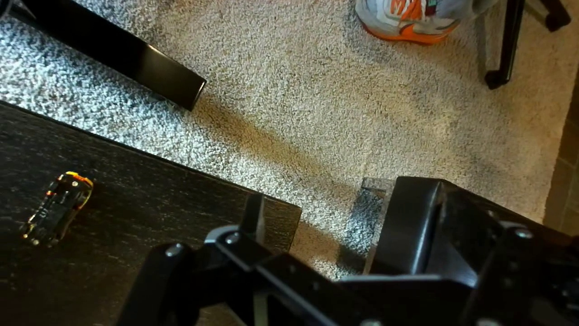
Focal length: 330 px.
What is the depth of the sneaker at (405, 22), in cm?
85.2
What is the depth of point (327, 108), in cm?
88.8
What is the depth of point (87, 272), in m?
0.328
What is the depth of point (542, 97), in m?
1.207
